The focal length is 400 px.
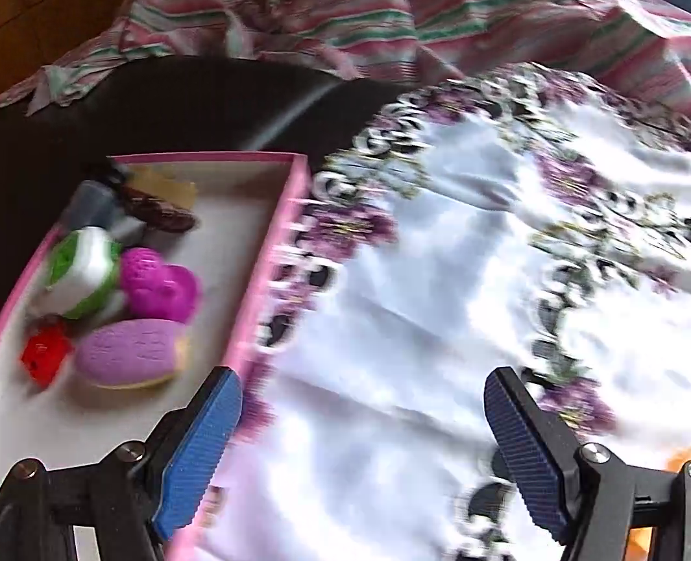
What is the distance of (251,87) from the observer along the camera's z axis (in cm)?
41.9

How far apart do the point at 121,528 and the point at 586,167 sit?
15.12 inches

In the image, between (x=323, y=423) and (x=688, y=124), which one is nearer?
(x=323, y=423)

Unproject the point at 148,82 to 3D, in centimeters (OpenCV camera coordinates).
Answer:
(-28.4, -27.8, 46.8)

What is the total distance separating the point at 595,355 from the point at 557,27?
1.521ft

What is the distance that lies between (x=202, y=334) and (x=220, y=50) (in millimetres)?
500

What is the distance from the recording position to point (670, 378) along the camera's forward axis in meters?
0.191

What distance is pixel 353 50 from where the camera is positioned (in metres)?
0.510

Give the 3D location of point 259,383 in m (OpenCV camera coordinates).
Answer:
(-0.046, 0.055, 0.206)

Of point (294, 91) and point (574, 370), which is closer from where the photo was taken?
point (574, 370)

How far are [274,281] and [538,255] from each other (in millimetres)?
179

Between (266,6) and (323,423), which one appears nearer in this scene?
(323,423)

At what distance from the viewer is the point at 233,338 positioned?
0.186 m

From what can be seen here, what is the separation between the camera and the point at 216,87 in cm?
42.7

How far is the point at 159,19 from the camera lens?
0.565m

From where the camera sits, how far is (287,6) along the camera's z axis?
588 millimetres

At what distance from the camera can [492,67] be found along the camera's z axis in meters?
0.476

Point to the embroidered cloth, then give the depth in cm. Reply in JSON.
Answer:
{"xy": [566, 263], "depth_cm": 24.8}
